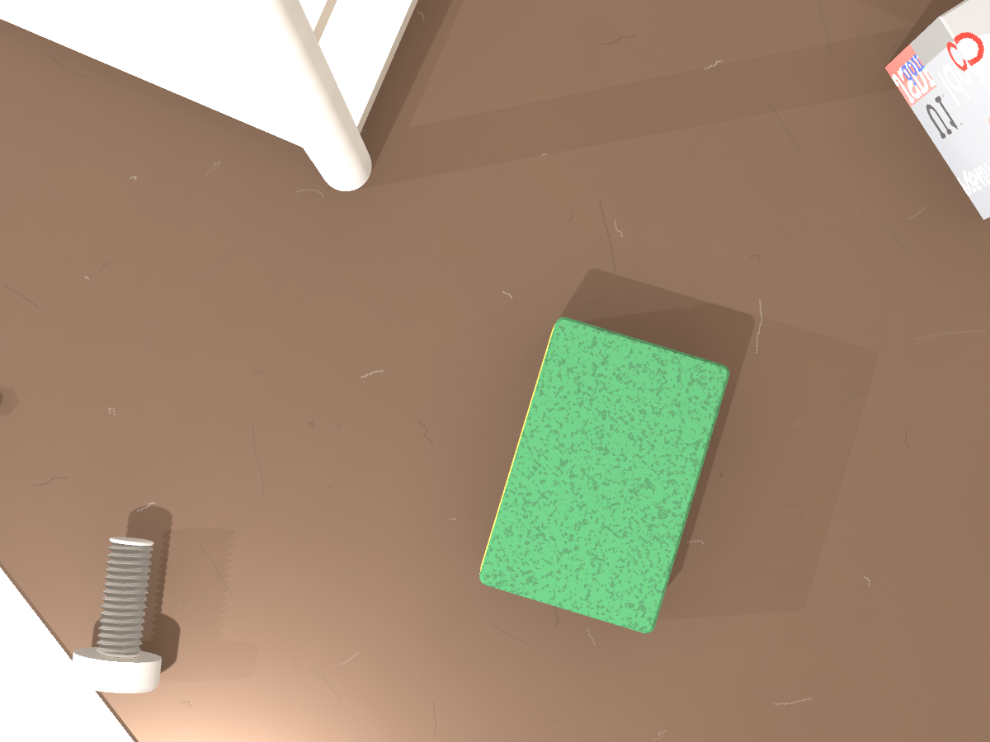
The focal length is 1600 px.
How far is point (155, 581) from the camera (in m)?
0.576
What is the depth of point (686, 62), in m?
0.584
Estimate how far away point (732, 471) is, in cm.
57.8
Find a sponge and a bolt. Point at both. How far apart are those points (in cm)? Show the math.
Sponge: at (604, 475), depth ≈ 54.1 cm
Bolt: at (120, 626), depth ≈ 55.5 cm
Difference across the image ≈ 17.6 cm
Depth difference = 55.5 − 54.1 = 1.4 cm
Distance = √(difference across the image² + depth difference²) = √(17.6² + 1.4²) = 17.7 cm
